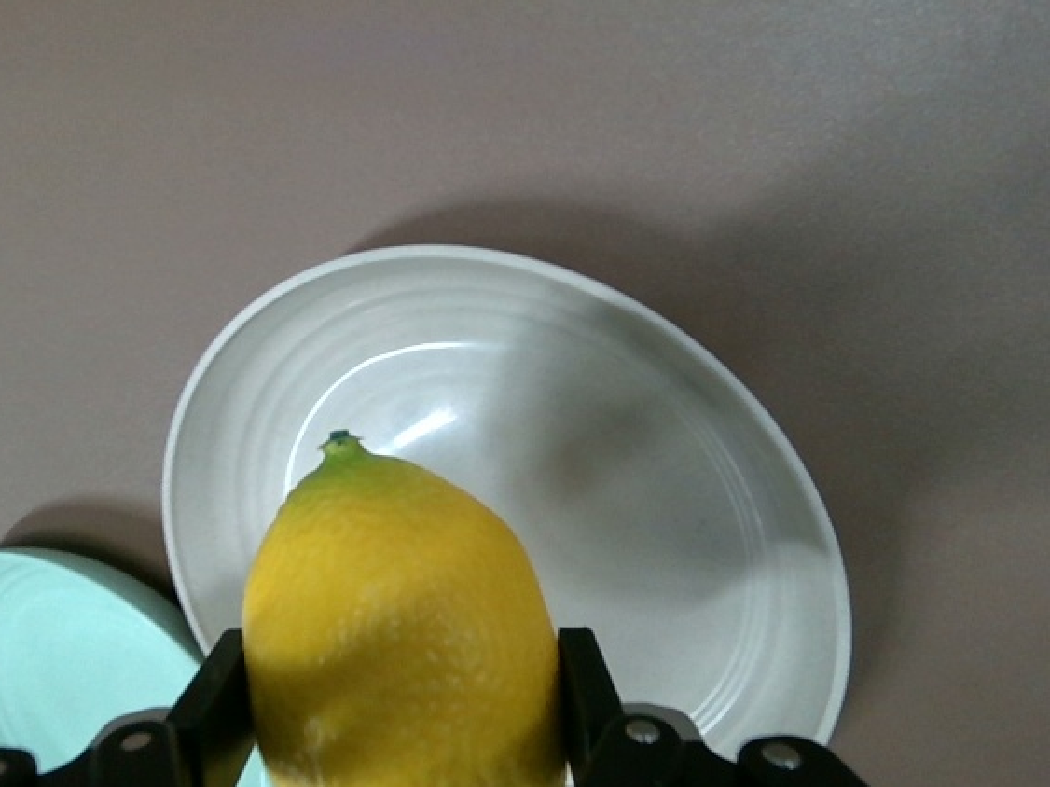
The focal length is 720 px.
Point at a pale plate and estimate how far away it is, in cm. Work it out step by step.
Location: (666, 513)
Opposite edges: (176, 412), (838, 551)
Apparent size = sqrt((838 - 176)**2 + (551 - 412)**2) = 676 px
True size ~ 17.9 cm
Distance from the camera = focal length * true size / apparent size = 720 * 17.9 / 676 = 19.1 cm
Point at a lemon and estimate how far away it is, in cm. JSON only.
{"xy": [401, 640], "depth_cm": 12.4}
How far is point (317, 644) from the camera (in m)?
0.125
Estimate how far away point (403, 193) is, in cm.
19.9
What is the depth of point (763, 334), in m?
0.176
